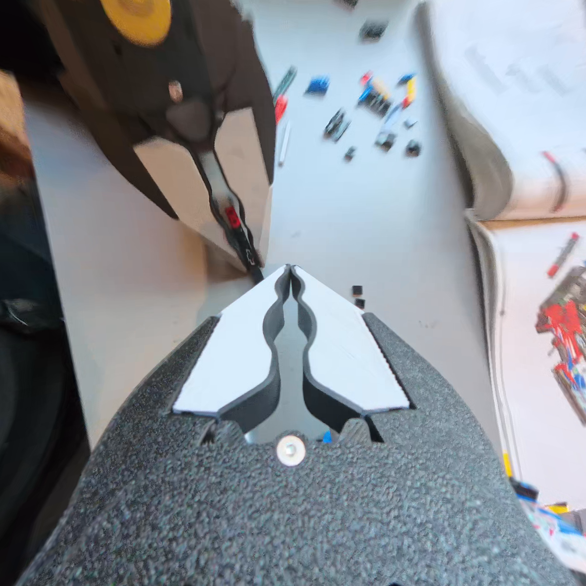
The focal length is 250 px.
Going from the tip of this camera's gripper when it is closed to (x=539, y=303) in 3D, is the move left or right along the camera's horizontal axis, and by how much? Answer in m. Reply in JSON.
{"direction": "right", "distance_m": 0.211}

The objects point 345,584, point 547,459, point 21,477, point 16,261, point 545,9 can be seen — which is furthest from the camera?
point 545,9

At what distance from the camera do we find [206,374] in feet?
0.238

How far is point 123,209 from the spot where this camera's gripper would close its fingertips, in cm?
14.7

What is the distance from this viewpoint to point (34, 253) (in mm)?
260

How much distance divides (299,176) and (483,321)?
20.9 centimetres

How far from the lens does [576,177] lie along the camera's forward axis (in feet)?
0.616

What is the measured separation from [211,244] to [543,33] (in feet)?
1.331

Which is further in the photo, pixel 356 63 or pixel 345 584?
pixel 356 63

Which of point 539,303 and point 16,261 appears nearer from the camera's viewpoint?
point 539,303

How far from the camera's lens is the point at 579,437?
0.216 metres

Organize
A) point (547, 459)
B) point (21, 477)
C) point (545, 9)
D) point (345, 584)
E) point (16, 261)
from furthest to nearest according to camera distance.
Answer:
point (545, 9) > point (16, 261) > point (547, 459) > point (21, 477) > point (345, 584)

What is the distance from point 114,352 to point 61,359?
8.7cm

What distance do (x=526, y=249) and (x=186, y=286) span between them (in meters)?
0.281

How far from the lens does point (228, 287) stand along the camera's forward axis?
19.6 centimetres

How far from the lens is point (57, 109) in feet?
0.634

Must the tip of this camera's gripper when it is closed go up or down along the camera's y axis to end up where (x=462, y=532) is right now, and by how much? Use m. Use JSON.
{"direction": "down", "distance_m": 0.054}

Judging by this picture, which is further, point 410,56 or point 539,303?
point 410,56

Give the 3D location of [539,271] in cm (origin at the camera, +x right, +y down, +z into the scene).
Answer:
(20.7, -1.8, 20.7)

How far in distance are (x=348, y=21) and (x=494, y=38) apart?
147 millimetres

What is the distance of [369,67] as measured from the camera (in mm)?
234

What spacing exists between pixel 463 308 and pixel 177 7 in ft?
0.876

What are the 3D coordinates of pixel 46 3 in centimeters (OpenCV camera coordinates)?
(-9.2, -10.8, 9.1)

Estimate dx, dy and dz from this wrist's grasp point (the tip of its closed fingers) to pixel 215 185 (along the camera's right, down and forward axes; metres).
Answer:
(-0.064, -0.075, 0.052)

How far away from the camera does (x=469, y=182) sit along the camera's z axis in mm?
236

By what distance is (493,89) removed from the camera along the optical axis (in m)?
0.222

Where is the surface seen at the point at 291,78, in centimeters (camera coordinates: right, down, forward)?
(-0.1, -19.1, 21.9)
